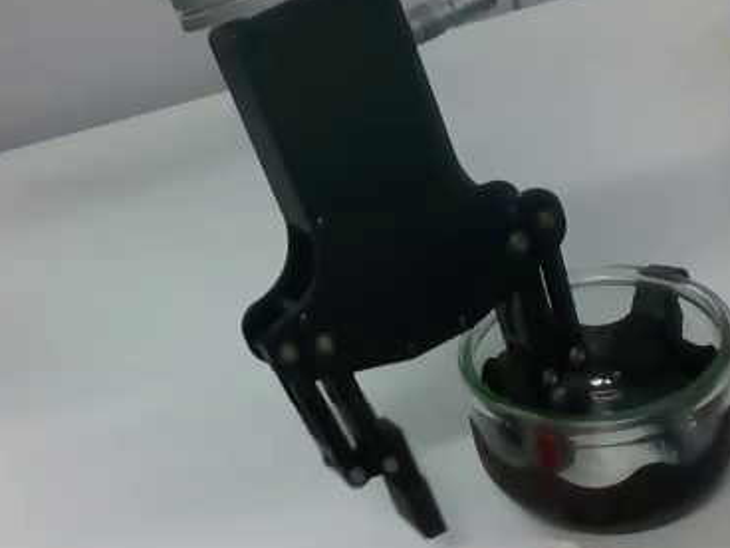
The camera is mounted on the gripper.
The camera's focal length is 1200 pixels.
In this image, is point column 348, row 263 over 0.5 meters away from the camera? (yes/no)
No.

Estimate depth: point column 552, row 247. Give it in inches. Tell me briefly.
The distance between the lens and point column 552, row 247 is 12.3 inches.

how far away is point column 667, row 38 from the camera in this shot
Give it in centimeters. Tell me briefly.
The camera sees point column 667, row 38 at a depth of 59.2 centimeters.

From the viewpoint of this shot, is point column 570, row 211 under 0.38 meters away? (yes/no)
No.

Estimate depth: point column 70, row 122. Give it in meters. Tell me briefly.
Measured from the camera, point column 70, row 122 is 0.680 meters away.

